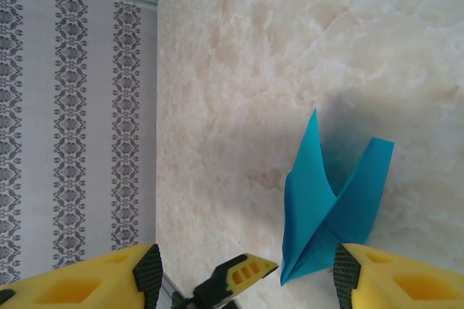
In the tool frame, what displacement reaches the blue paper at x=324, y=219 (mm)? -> Right by 72 millimetres; down by 112 millimetres; forward by 152 millimetres
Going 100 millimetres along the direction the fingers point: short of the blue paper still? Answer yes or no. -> Yes
